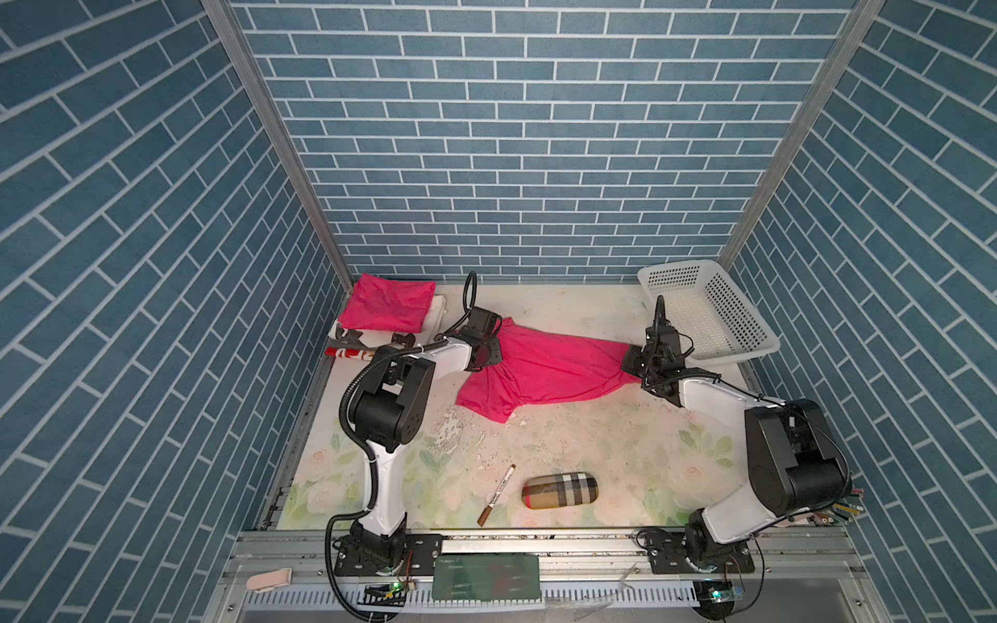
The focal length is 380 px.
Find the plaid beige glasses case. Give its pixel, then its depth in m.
(555, 490), 0.801 m
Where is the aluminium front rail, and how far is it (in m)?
(266, 572), 0.706 m
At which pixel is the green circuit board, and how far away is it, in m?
(456, 577), 0.708 m
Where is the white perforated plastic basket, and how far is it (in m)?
(714, 315), 1.149 m
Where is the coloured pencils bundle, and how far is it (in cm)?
(856, 510), 66.9 cm
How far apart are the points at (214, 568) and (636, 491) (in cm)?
83.8
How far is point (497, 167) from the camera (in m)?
0.963
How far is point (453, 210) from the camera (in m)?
1.059
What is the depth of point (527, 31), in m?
0.745
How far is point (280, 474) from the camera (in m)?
0.900
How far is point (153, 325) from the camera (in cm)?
58.9
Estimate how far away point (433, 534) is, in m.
0.783
